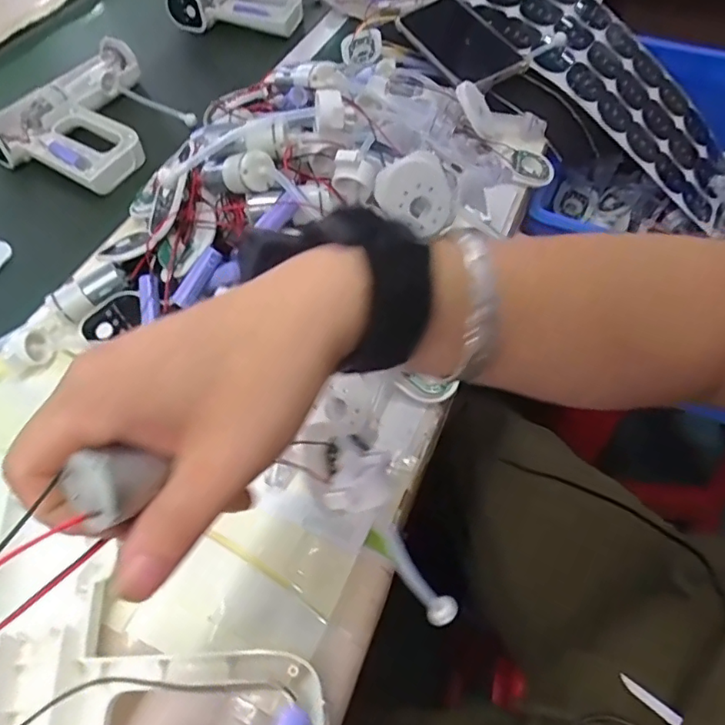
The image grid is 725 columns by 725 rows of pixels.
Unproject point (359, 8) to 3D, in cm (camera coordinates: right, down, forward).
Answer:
(-0.4, -46.8, 72.3)

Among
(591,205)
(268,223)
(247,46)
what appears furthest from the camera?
(247,46)

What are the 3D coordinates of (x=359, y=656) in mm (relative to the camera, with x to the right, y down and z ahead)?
(-2, 164, 308)

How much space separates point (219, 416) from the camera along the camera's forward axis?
15.8 centimetres

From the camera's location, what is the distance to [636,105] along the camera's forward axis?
64.5 centimetres

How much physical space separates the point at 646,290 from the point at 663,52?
66.8 cm

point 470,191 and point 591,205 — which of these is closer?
point 470,191

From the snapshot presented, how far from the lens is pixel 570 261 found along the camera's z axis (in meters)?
0.25

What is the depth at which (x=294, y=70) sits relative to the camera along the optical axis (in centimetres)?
42.3

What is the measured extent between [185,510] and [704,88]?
90.2cm

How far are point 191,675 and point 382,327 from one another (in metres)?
0.22

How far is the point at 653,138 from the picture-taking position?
63.7 centimetres

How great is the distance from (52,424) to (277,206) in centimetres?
24.3

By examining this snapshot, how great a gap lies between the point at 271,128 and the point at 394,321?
24.6cm

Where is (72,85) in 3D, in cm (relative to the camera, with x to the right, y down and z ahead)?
(-34.3, -32.7, 64.1)

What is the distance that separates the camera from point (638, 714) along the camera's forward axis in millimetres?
308

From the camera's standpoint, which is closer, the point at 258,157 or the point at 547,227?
the point at 258,157

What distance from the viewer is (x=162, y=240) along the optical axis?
42.1 centimetres

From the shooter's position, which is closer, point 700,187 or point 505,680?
point 505,680

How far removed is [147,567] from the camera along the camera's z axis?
6.33 inches

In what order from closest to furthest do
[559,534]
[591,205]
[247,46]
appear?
[559,534] < [591,205] < [247,46]

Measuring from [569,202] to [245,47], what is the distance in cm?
51.1

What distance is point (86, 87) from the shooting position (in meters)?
0.64
